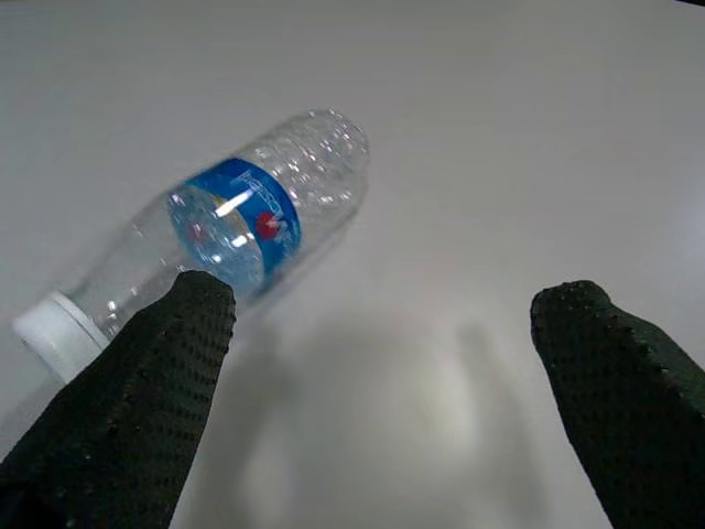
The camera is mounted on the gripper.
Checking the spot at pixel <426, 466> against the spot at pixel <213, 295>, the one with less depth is the spot at pixel <213, 295>.
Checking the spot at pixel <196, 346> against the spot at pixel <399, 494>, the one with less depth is the spot at pixel <196, 346>.
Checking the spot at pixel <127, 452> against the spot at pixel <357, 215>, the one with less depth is the spot at pixel <127, 452>.
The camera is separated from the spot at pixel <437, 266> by 7.7 in.
